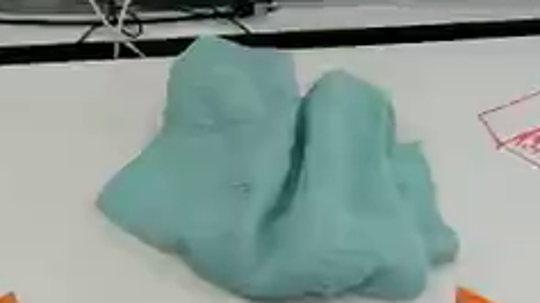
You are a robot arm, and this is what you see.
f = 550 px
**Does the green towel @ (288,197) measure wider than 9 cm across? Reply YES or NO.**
YES

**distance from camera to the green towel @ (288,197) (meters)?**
around 0.329 m

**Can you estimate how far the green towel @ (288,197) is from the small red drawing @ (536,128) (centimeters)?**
around 23.6 cm

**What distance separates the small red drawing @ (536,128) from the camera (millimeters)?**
around 429 mm

